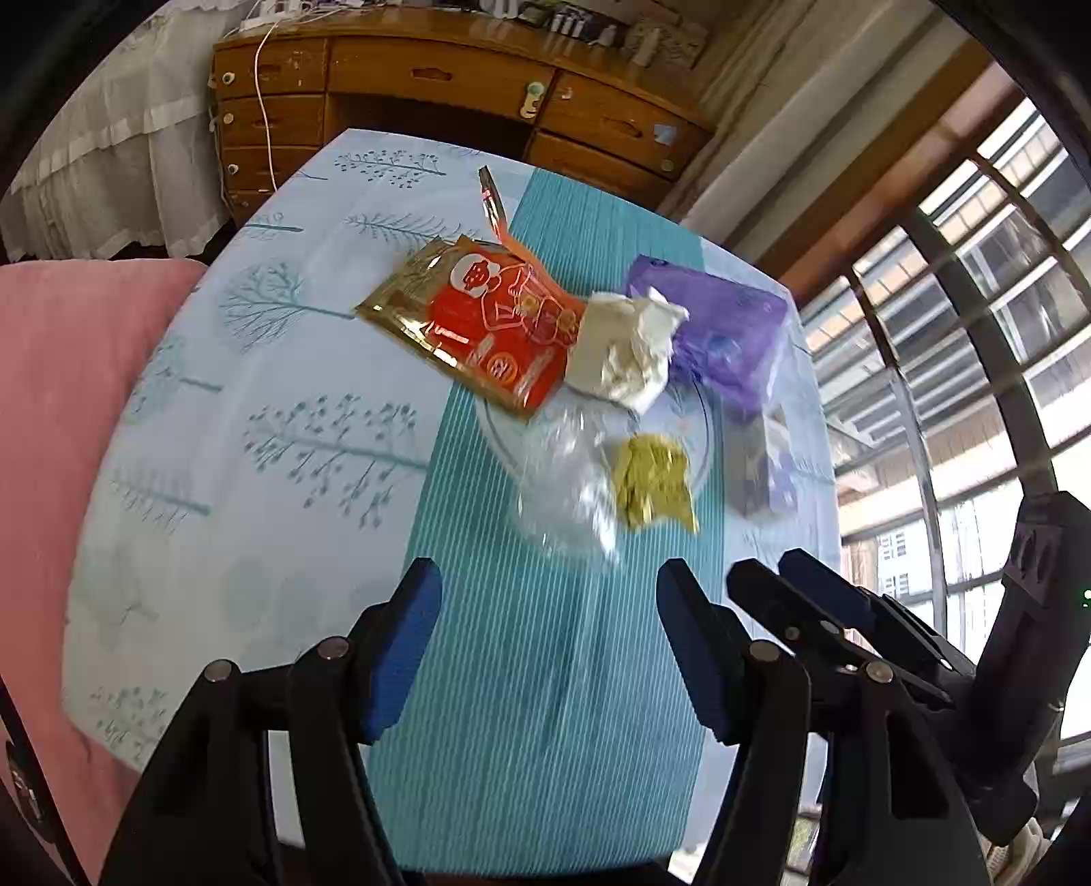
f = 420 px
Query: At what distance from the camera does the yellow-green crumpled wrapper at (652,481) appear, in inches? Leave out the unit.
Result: 10.0
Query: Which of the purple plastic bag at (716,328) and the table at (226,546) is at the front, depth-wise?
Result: table
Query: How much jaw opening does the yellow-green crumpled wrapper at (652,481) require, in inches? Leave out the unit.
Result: 1.9
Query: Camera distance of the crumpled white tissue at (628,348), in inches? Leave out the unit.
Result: 9.8
